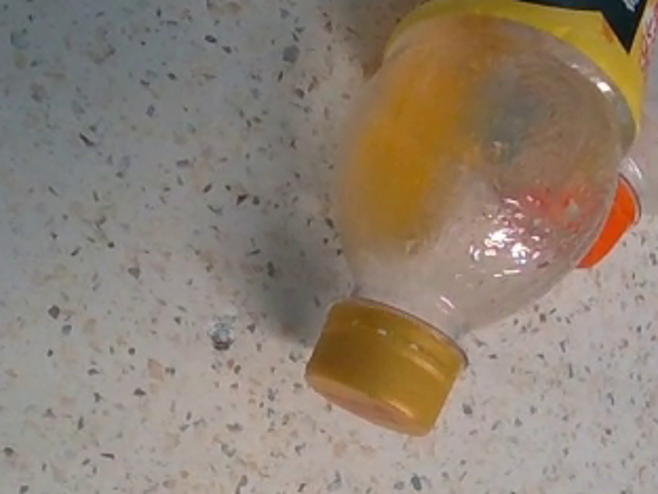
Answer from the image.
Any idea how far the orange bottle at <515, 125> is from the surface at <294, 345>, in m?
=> 0.074 metres or so.
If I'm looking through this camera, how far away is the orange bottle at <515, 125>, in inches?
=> I'd say 6.8 inches.
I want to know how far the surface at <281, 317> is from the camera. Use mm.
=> The camera is 201 millimetres from the surface at <281, 317>.
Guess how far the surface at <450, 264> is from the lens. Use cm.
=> The depth is 17.0 centimetres.
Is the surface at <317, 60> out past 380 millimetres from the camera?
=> no
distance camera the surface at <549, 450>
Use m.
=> About 0.253 metres from the camera.
